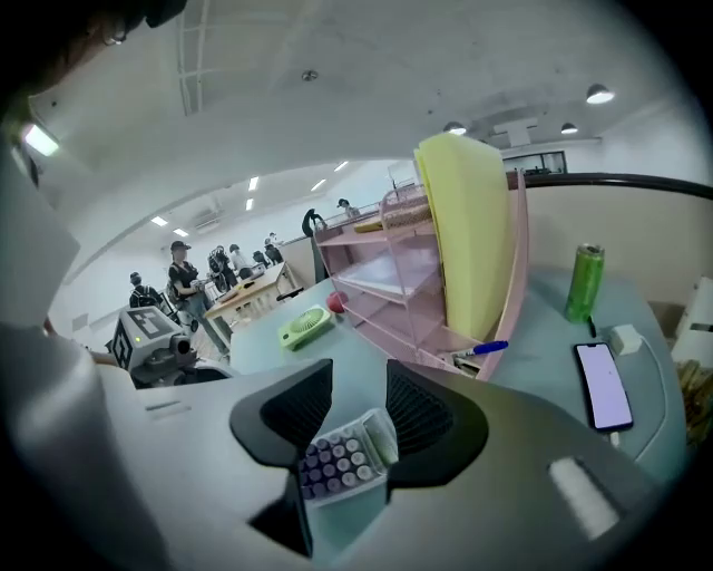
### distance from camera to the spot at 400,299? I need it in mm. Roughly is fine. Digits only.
203

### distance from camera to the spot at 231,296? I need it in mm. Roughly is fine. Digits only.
1416

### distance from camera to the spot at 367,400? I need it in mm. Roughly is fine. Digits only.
255

